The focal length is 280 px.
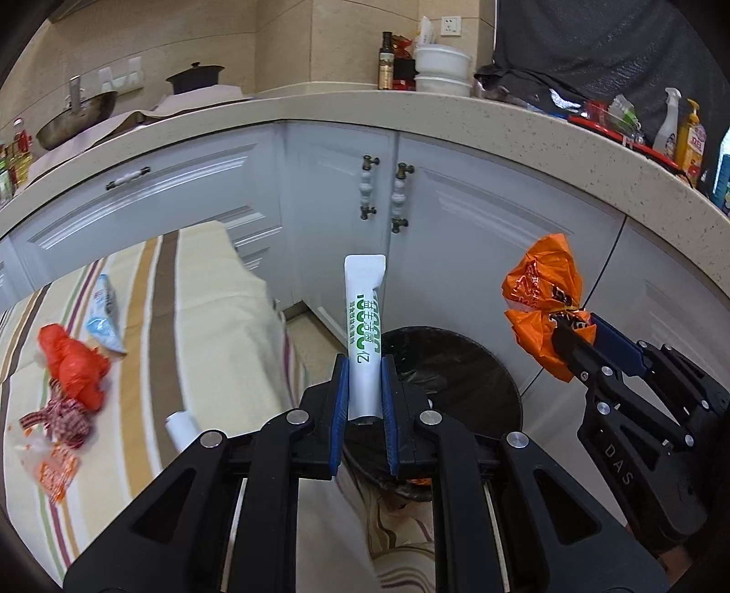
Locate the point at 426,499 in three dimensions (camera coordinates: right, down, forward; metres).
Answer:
(0.067, 0.230, 0.250)

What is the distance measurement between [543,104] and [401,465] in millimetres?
903

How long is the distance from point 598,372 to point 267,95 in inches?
46.62

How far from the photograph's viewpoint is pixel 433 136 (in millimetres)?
341

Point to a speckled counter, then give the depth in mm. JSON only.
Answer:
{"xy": [502, 123], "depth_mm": 235}

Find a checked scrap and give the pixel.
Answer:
[64,420]

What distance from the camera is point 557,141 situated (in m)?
0.197

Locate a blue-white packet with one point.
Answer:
(103,315)

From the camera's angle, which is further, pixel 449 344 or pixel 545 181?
pixel 449 344

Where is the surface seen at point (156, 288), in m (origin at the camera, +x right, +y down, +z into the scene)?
(-0.229, -0.007, 0.246)

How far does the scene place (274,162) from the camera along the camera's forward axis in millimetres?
667

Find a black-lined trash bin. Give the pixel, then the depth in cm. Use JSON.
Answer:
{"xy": [479, 388], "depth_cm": 41.1}

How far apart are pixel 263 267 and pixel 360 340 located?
2.535 feet

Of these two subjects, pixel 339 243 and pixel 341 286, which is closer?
pixel 339 243

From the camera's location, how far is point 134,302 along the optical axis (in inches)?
8.92

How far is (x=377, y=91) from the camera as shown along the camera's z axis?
0.338m

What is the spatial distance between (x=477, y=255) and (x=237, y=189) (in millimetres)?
598

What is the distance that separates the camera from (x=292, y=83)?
69.6 centimetres

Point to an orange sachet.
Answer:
(57, 475)

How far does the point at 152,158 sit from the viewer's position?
1.442 ft

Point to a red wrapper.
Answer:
(73, 365)

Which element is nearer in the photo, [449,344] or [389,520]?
[449,344]

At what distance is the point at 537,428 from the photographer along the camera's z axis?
0.386 metres
